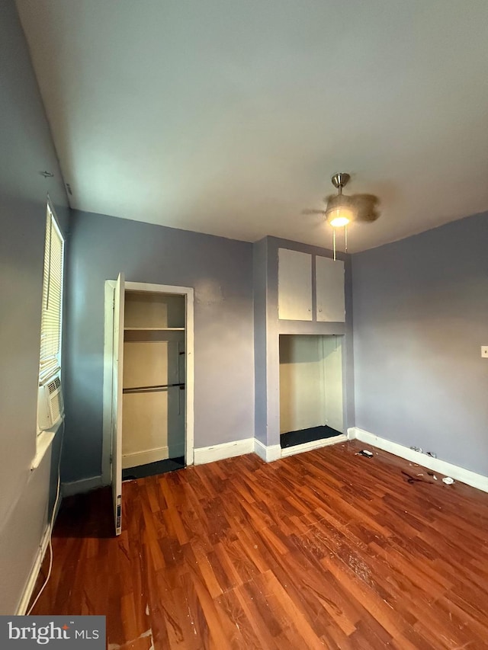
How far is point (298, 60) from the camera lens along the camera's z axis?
107 centimetres

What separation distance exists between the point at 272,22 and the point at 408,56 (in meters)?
0.59

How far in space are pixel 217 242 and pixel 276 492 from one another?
2661 mm

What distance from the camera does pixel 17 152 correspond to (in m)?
1.04

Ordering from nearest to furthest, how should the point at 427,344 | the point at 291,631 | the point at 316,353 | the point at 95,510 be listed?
1. the point at 291,631
2. the point at 95,510
3. the point at 427,344
4. the point at 316,353

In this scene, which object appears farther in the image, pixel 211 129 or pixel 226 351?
pixel 226 351

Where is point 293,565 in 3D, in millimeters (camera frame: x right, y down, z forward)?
(302, 1480, 1550)

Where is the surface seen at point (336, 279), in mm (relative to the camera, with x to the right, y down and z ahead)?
(1275, -630, 3473)

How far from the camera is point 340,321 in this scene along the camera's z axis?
3484 millimetres

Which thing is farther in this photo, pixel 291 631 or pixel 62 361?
pixel 62 361

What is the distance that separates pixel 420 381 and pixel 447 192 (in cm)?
191

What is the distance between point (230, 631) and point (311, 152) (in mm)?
2643

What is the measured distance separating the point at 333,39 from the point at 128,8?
30.5 inches

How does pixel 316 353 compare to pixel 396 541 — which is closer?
pixel 396 541

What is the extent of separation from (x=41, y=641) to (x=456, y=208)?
149 inches

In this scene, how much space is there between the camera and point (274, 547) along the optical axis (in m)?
1.69

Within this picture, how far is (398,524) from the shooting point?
1.90 metres

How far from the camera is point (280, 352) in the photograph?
3.76 m

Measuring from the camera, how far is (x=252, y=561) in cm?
158

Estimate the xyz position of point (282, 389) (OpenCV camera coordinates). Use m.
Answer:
(0.57, 0.95, 3.72)

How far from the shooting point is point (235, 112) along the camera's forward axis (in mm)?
1326

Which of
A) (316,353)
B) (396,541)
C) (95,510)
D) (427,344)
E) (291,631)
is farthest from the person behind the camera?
(316,353)

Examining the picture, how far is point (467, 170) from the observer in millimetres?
1762
